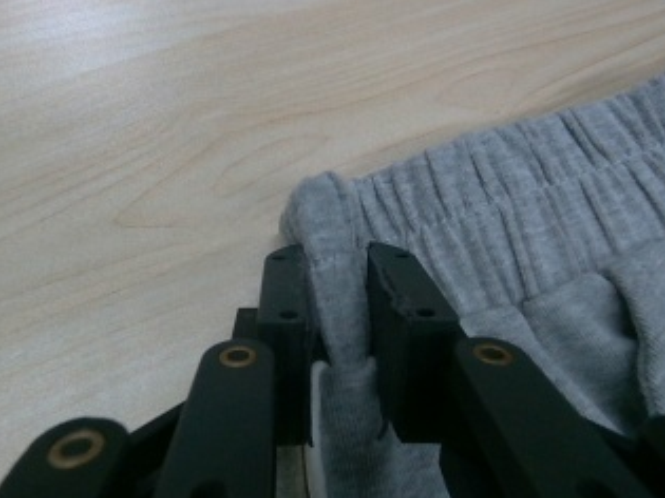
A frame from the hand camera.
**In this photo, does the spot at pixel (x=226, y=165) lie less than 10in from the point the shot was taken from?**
yes

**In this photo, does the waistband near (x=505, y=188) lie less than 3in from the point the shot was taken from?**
no

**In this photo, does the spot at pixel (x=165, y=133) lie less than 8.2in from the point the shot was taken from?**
yes

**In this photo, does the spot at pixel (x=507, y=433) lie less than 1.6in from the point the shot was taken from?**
no

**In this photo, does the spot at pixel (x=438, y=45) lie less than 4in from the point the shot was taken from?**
no

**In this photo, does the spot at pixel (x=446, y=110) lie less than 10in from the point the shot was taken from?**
yes

